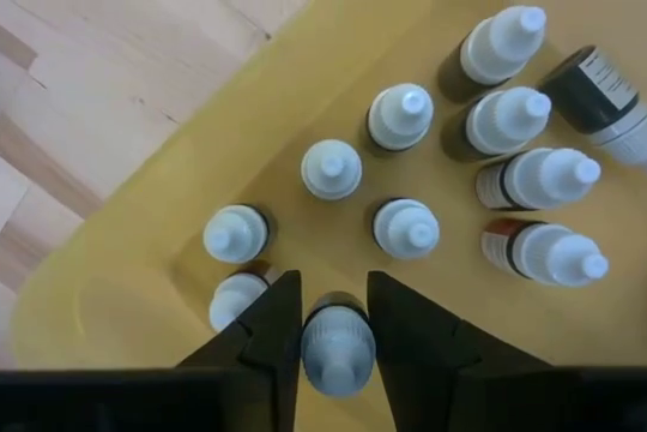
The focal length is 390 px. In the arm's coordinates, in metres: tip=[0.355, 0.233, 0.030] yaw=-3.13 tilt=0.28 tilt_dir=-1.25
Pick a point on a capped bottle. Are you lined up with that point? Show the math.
Capped bottle: at (338, 343)
Spot straight below the gripper: (334, 284)
Error right in the image ≈ 0.001 m
Error up in the image ≈ -0.005 m
Image right, in the arm's axes = (cos(yaw), sin(yaw)) = (cos(-3.13), sin(-3.13)) = (-1.000, -0.012)
Image up, in the arm's axes = (-sin(yaw), cos(yaw)) = (0.012, -1.000)
Move = error right × image right + error up × image up = 0.001 × (-1.000, -0.012) + (-0.005) × (0.012, -1.000) = (-0.001, 0.005) m
Goal = tip + move = (0.355, 0.233) + (-0.001, 0.005) = (0.354, 0.238) m
Length of the move = √((-0.001)² + 0.005²) = 0.005 m
Lined up (within 0.02 m)? 0.005 < 0.02, so yes
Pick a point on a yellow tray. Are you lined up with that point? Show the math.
Yellow tray: at (152, 259)
Spot straight below the gripper: (334, 284)
Error right in the image ≈ -0.072 m
Error up in the image ≈ -0.002 m
Image right, in the arm's axes = (cos(yaw), sin(yaw)) = (cos(-3.13), sin(-3.13)) = (-1.000, -0.012)
Image up, in the arm's axes = (-sin(yaw), cos(yaw)) = (0.012, -1.000)
Move = error right × image right + error up × image up = -0.072 × (-1.000, -0.012) + (-0.002) × (0.012, -1.000) = (0.072, 0.003) m
Goal = tip + move = (0.355, 0.233) + (0.072, 0.003) = (0.427, 0.236) m
Length of the move = √(0.072² + 0.003²) = 0.072 m
Lined up (within 0.02 m)? 0.072 ≥ 0.02, so no
